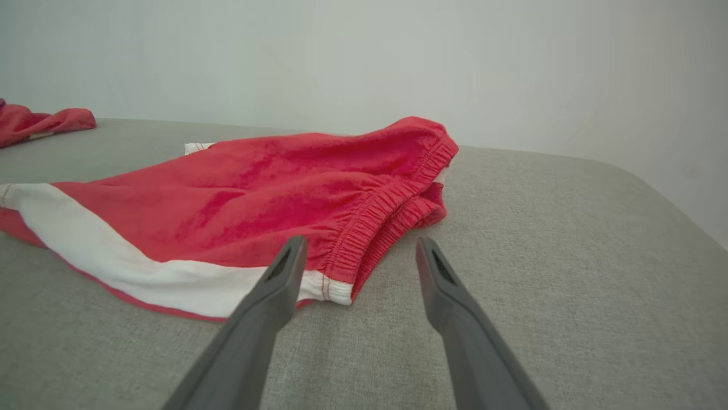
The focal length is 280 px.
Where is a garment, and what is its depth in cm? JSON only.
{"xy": [173, 229], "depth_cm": 18.8}
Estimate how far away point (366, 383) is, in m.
0.140
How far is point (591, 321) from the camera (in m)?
0.169
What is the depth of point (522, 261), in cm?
20.4
